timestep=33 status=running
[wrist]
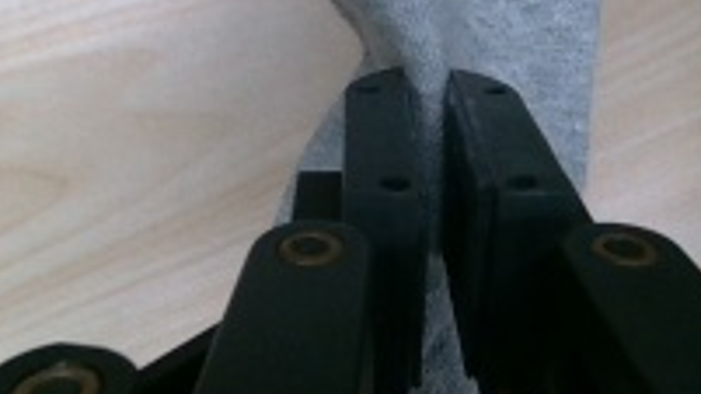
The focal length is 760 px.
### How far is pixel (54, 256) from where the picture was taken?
0.184 metres

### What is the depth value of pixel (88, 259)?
0.184 metres

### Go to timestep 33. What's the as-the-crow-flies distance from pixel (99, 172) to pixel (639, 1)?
0.137 metres

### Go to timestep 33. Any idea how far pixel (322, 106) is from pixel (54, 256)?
0.073 metres

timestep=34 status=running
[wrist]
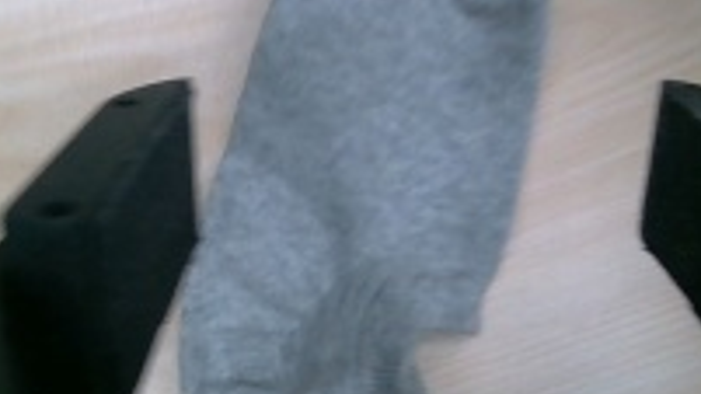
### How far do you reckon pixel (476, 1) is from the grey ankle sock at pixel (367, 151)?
0.047 metres

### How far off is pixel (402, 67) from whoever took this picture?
0.189 metres

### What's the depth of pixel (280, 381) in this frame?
0.196 metres

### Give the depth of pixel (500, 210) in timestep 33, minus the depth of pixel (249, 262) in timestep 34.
-0.112 metres

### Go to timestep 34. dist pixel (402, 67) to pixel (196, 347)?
0.088 metres

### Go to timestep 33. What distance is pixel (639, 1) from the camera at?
0.179 metres

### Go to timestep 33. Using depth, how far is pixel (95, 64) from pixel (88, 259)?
0.047 metres

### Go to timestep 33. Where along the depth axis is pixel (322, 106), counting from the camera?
0.181 metres

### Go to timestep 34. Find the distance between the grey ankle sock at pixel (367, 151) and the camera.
0.192 metres

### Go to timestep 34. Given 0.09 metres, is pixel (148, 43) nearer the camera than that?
No

